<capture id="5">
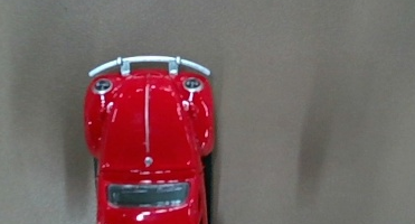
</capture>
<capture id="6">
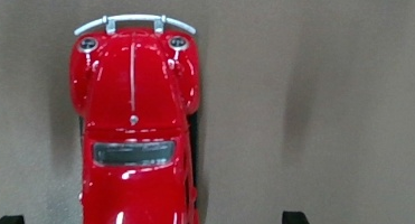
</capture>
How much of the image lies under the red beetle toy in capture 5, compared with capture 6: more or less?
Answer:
Less
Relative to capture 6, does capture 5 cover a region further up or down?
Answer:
Up
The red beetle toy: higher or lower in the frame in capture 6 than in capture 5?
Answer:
Higher
